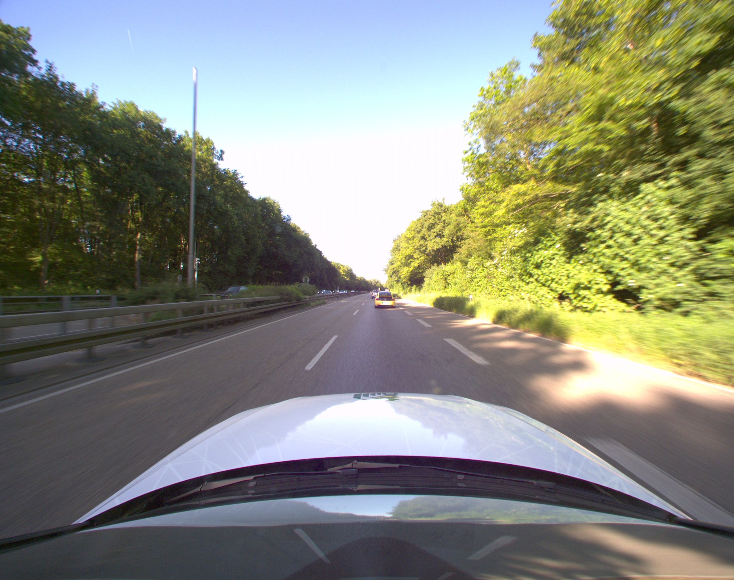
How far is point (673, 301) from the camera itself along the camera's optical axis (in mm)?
8728

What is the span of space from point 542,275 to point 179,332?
16.1 meters

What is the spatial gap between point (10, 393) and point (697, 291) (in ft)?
48.7

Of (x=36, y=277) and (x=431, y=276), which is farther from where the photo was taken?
(x=431, y=276)

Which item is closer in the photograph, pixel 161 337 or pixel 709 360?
pixel 709 360

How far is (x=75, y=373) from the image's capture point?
5002 mm

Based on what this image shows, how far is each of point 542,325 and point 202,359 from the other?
400 inches

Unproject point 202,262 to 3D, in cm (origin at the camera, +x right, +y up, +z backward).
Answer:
(-2379, 356, -3853)

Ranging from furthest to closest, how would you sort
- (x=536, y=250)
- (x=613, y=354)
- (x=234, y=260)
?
(x=234, y=260) > (x=536, y=250) > (x=613, y=354)

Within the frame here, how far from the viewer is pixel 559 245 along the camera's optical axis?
43.1ft

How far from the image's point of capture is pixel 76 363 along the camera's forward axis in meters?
5.56

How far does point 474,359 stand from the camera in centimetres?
594

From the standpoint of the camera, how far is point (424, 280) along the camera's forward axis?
183ft

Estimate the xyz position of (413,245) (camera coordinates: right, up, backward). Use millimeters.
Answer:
(7826, 8111, -52388)

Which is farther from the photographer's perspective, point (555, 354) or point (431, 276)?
point (431, 276)

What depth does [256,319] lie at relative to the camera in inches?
535

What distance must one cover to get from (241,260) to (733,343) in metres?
54.1

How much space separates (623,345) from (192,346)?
10.8 metres

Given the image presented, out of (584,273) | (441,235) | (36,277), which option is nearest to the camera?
(584,273)

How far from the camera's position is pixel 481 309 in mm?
14949

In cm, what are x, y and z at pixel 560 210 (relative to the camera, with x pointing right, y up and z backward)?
(774, 316, -1128)

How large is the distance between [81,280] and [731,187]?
4328 centimetres

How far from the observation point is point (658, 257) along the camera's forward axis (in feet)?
28.5
